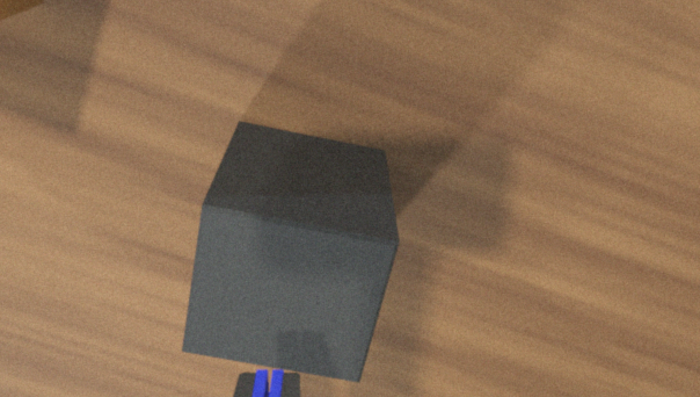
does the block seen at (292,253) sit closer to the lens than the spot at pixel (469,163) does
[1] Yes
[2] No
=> 1
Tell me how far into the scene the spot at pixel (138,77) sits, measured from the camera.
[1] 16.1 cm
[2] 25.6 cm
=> 1
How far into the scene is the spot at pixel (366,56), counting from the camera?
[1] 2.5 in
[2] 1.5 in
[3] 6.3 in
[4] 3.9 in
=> 3
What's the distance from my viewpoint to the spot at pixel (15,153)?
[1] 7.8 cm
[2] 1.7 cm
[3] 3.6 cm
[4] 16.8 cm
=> 4
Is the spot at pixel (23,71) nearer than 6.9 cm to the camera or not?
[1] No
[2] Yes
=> 1
